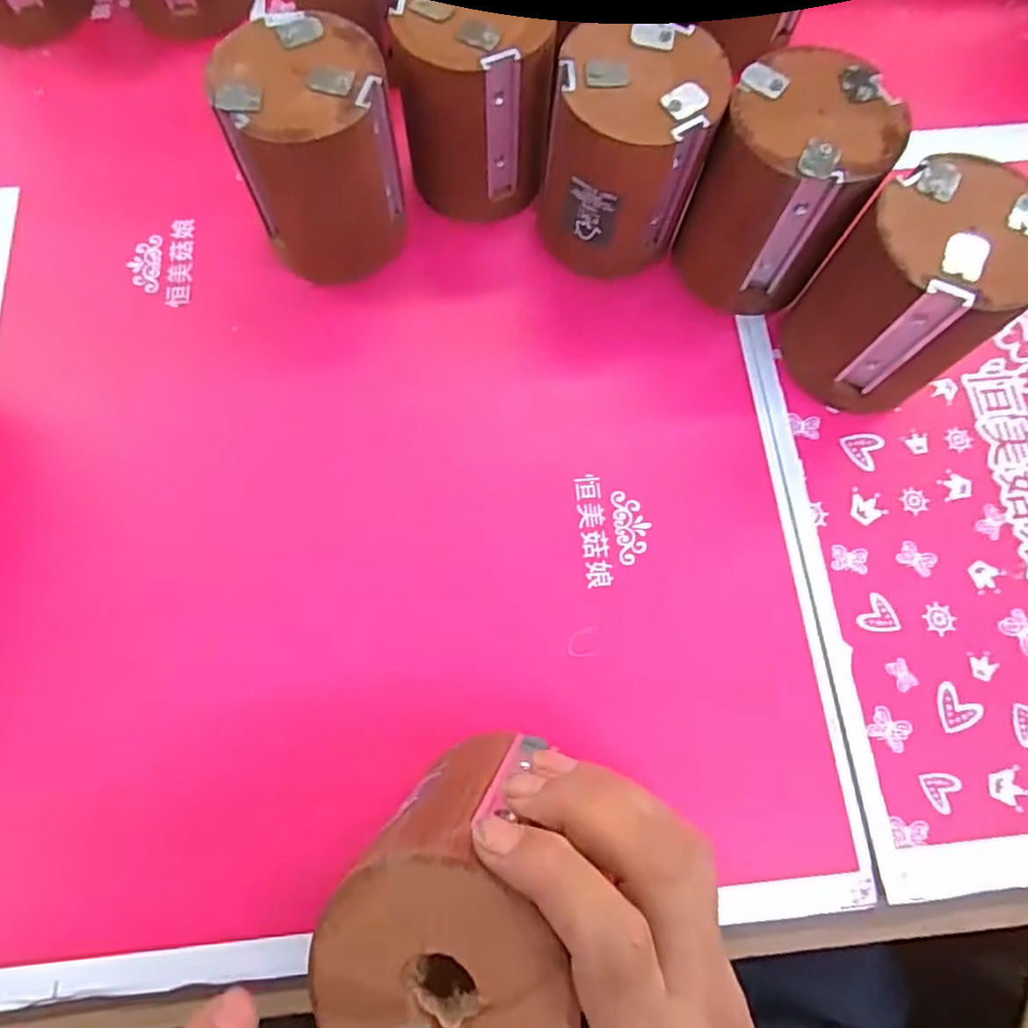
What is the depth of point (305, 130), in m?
0.300
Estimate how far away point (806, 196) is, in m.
0.298
